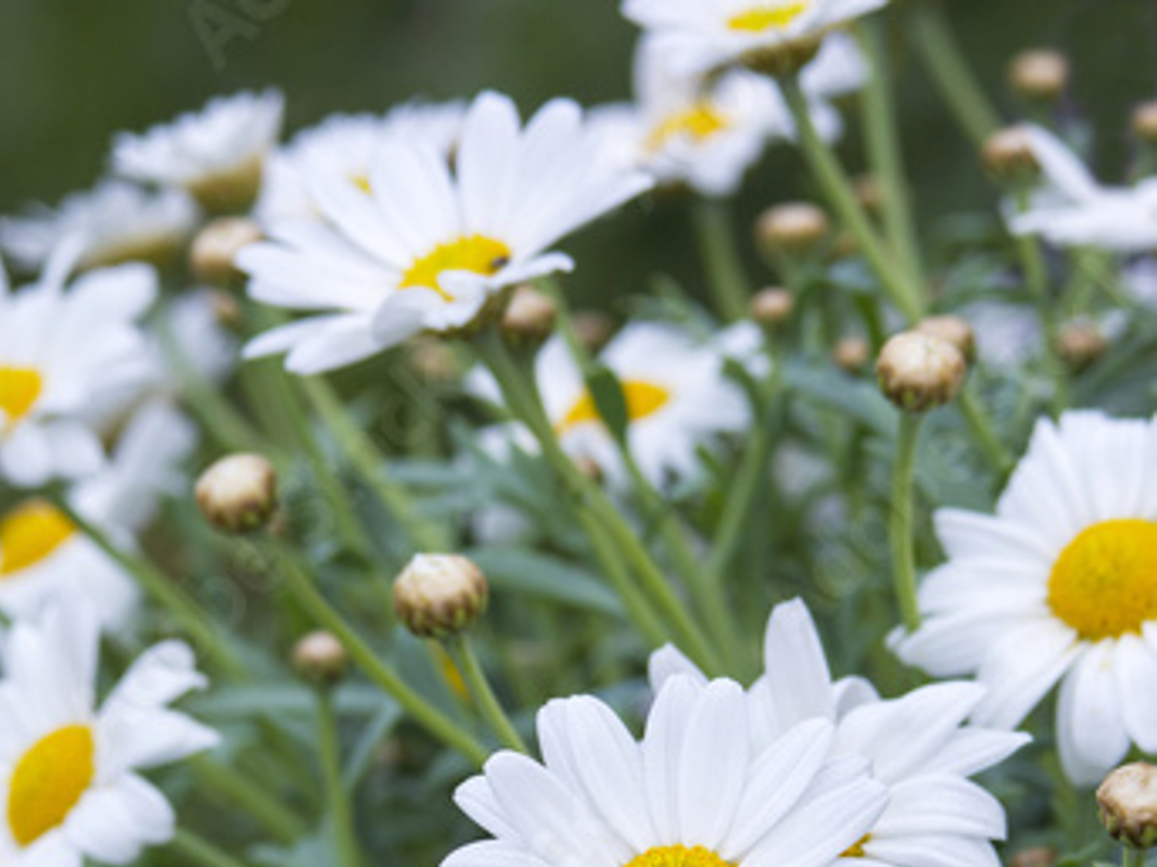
If I drew a straight line from the green stem @ (851, 207) to point (1124, 625), how long would it be? 0.072 m
What is the Euclidean distance between point (554, 190) and point (666, 366)? 0.089 m
How far from the camera would you say point (1124, 625) is? 0.295 m
How far does the camera sit from the green stem @ (851, 207)? 0.349 m
Estimate depth: point (21, 335). 0.379 m
